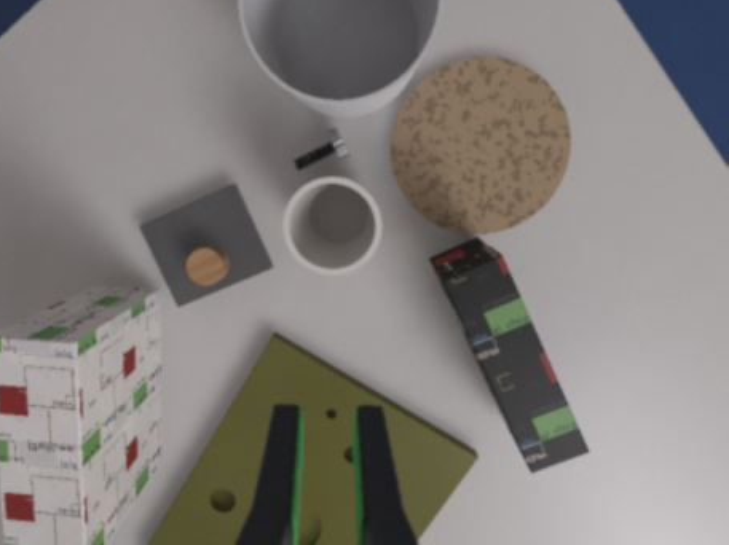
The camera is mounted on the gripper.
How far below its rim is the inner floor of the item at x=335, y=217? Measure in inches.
Roughly 2.3 in
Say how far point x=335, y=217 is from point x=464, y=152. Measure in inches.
Roughly 3.4 in
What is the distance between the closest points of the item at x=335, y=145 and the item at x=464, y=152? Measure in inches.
Roughly 1.0 in
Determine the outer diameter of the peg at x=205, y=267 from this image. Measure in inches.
Roughly 0.9 in
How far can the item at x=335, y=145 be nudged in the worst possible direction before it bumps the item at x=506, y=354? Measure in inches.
Roughly 3.1 in
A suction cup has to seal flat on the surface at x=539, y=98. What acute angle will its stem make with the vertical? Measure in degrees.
Roughly 0°
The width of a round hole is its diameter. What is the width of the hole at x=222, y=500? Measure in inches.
Roughly 0.7 in
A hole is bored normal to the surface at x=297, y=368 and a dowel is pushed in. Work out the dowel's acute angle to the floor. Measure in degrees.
Roughly 90°
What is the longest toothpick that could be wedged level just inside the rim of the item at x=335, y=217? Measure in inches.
Roughly 1.7 in
